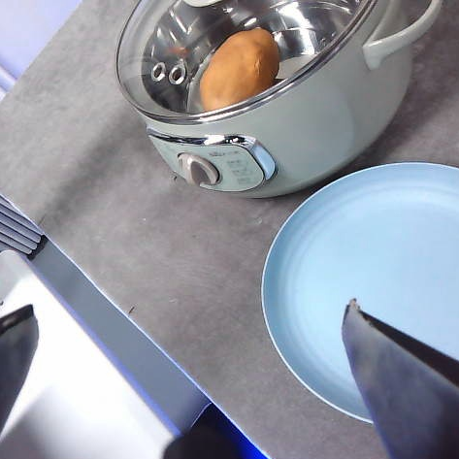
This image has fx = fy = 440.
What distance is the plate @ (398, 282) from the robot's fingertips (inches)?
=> The fingertips are 10.1 inches from the plate @ (398, 282).
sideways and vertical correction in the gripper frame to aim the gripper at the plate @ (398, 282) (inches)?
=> The sideways and vertical offset from the gripper's axis to the plate @ (398, 282) is 6.2 inches right and 3.4 inches down.
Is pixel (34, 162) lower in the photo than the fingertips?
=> No.
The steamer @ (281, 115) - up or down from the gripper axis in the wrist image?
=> The answer is up.
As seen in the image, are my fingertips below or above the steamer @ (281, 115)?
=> The fingertips appear below the steamer @ (281, 115) in the image.
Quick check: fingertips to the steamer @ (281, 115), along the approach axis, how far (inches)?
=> Still 8.4 inches.
